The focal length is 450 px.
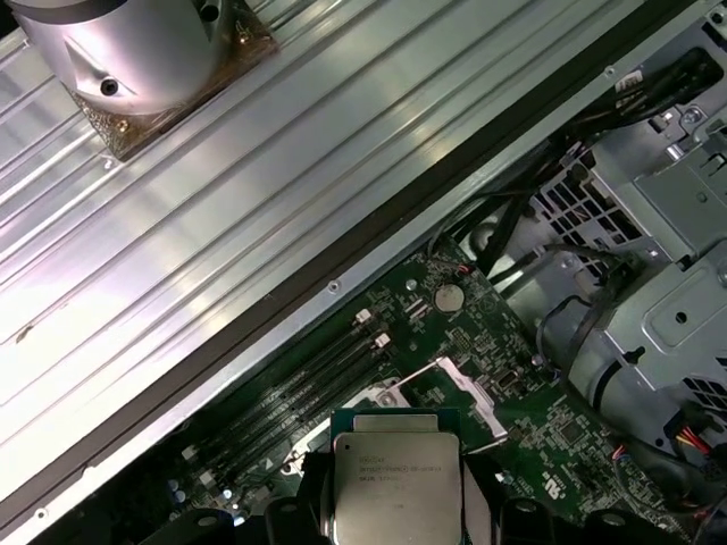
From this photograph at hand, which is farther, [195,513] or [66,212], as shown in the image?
[66,212]

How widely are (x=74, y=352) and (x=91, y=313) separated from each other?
0.107 ft

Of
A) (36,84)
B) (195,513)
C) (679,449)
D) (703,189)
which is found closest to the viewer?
(195,513)

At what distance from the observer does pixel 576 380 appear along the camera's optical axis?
1.051 feet

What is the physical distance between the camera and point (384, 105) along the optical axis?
0.361 metres

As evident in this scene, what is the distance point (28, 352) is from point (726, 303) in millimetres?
471

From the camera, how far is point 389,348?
1.018 feet

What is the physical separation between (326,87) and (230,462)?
293 millimetres

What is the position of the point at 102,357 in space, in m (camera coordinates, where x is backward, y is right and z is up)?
(-0.350, -0.205, -0.062)

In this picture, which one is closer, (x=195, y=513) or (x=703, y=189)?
(x=195, y=513)

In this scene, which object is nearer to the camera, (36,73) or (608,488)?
(608,488)

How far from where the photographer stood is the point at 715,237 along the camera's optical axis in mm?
233

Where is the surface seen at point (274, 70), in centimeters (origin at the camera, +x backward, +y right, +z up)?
(-36.5, -7.3, 17.0)

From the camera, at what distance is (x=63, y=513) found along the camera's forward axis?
0.166 metres

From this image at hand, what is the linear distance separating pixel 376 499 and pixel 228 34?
355 millimetres

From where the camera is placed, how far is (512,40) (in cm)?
36.3

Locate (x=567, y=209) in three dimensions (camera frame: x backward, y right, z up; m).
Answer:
(-0.291, 0.133, 0.045)

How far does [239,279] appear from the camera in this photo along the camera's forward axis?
0.353 m

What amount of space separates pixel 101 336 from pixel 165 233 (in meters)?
0.095

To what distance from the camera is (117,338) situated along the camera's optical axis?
0.350 metres

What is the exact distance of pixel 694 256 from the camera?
234 mm

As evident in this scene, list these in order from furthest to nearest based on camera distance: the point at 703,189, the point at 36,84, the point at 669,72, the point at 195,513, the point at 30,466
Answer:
the point at 36,84
the point at 30,466
the point at 703,189
the point at 669,72
the point at 195,513

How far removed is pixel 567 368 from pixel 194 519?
0.772 ft
